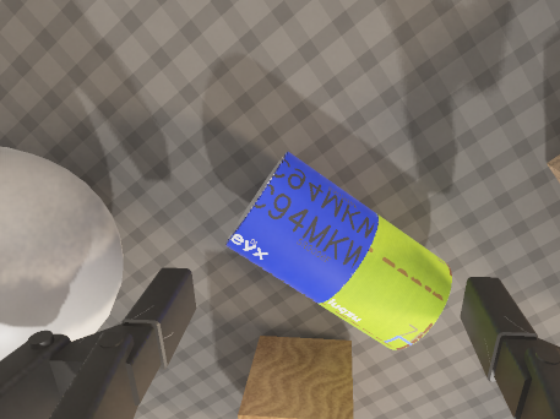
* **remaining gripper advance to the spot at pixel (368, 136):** 3.0 cm
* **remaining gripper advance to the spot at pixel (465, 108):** 3.0 cm
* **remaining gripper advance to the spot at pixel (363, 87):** 3.0 cm
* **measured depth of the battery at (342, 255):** 11.4 cm
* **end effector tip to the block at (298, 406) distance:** 4.0 cm
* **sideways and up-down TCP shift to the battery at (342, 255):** right 0.4 cm and up 1.3 cm
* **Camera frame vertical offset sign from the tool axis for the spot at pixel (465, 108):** up
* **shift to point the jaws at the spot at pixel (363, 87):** right 1.0 cm and up 5.3 cm
